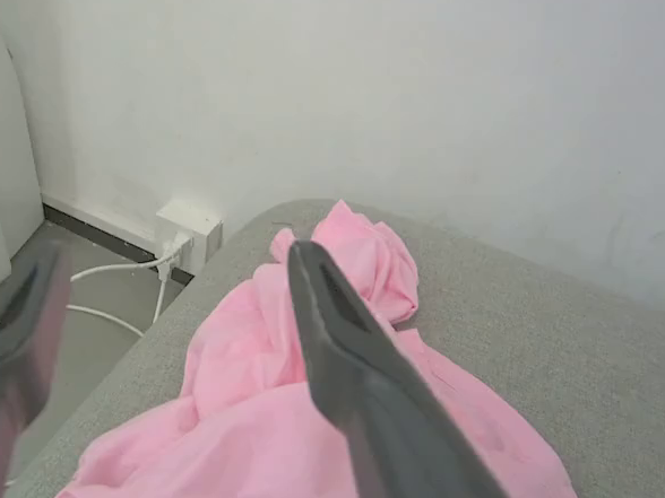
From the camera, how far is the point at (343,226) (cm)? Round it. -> 44 centimeters.
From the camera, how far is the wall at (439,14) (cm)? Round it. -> 54 centimeters.
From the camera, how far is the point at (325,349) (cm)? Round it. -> 9 centimeters.
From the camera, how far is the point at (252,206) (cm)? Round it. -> 77 centimeters.
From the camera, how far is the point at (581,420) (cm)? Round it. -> 38 centimeters.
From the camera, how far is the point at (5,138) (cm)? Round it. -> 76 centimeters.
